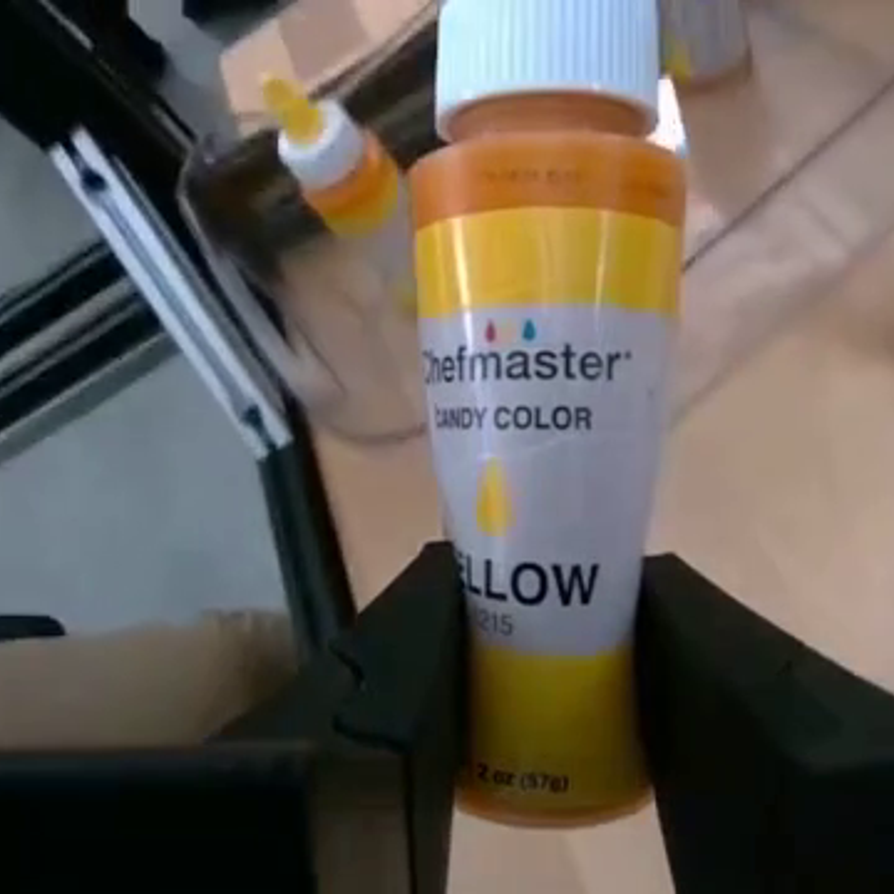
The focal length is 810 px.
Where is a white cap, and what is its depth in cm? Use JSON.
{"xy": [517, 45], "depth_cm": 8.9}
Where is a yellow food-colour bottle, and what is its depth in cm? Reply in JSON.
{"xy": [552, 194], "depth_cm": 8.5}
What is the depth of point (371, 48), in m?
0.450
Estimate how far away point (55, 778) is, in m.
0.035
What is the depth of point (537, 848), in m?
0.255
